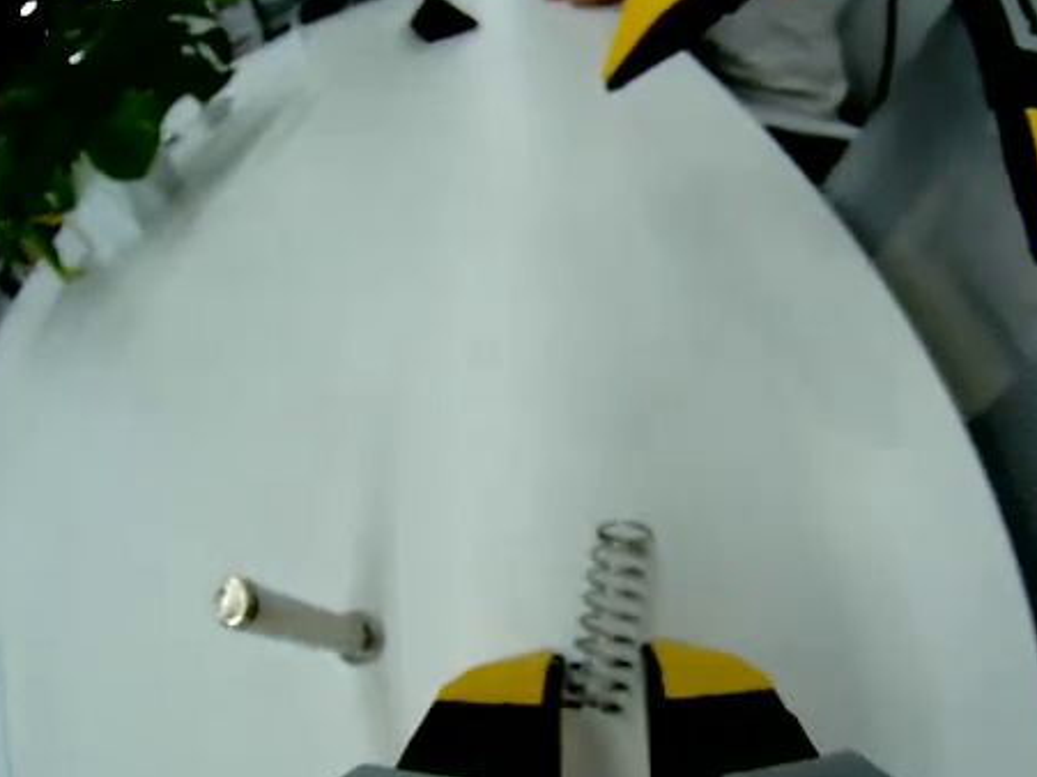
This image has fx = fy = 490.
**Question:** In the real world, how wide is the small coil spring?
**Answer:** approx. 1.6 cm

